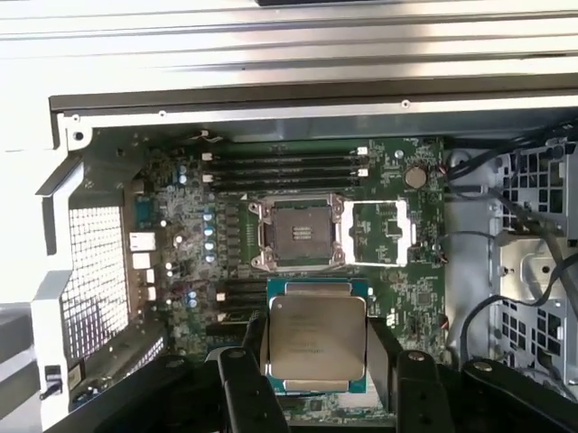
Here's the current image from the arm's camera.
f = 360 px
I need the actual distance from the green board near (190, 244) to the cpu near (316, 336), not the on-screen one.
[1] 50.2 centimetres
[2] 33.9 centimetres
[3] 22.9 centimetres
[3]

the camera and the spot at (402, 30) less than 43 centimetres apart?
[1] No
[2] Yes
[2]

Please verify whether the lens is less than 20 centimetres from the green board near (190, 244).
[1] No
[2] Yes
[1]

